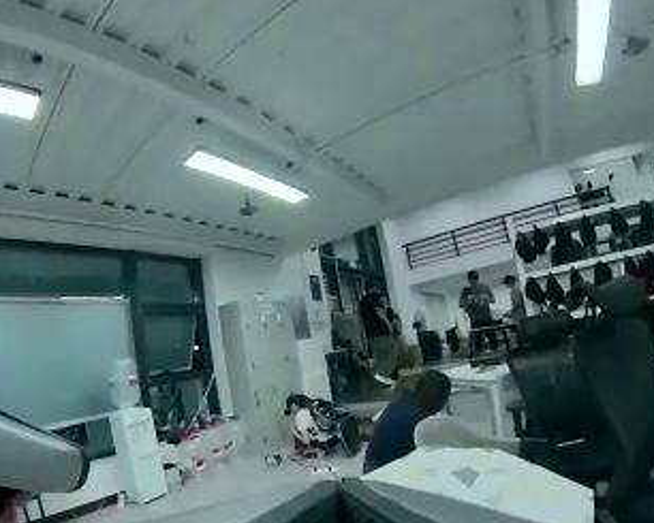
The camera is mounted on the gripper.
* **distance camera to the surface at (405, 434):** 61.7 in
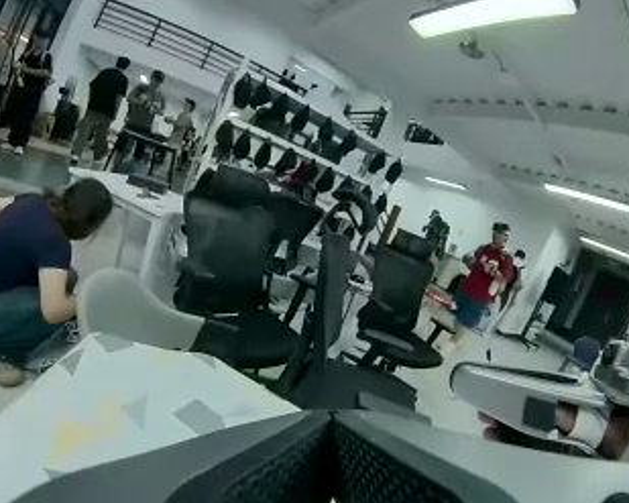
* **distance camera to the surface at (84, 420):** 13.9 in
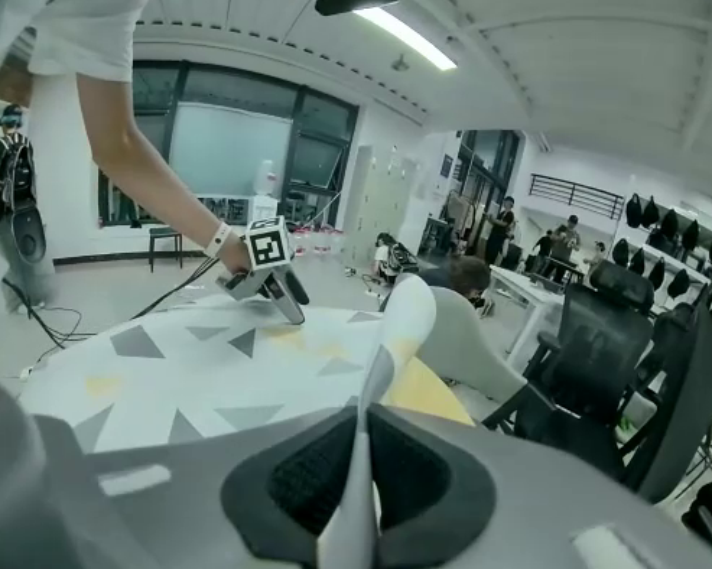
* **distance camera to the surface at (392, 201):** 122.2 in
